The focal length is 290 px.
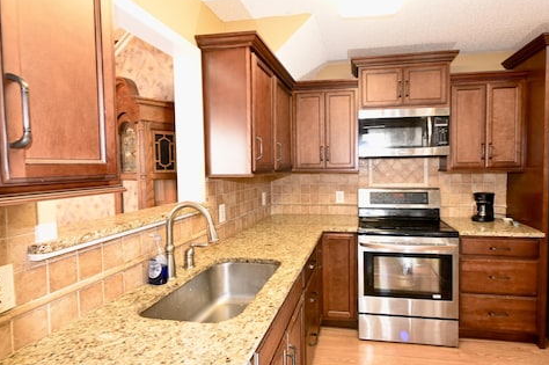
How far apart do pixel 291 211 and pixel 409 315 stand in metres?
1.54

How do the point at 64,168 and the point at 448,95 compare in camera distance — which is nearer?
the point at 64,168

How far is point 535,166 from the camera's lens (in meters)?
2.15

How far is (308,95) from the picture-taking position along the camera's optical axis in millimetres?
2845

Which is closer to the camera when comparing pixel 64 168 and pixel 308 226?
pixel 64 168

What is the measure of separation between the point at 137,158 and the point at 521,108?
345cm

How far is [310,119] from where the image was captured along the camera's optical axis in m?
2.86

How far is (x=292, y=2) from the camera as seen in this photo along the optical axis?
2.03 metres

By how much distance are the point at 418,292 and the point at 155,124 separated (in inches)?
106

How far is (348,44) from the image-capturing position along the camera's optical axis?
8.55ft

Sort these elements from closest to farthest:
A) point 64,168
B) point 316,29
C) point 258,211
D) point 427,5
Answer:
point 64,168 < point 427,5 < point 316,29 < point 258,211

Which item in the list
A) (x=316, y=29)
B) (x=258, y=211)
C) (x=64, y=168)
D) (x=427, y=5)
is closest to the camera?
(x=64, y=168)

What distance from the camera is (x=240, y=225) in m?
2.50

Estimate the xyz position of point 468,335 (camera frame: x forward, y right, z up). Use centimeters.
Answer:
(229, 165, -129)

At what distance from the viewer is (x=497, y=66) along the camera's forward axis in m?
2.65

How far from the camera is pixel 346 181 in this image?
3.09 m

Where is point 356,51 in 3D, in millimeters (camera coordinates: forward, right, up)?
(2747, 815, 1286)

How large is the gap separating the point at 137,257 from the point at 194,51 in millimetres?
1283

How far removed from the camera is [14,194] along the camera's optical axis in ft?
2.24

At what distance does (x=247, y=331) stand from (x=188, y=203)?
705 millimetres

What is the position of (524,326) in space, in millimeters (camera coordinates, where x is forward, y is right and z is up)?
(2147, 2038, -1172)

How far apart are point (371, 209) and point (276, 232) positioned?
109 centimetres

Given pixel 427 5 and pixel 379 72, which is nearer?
pixel 427 5
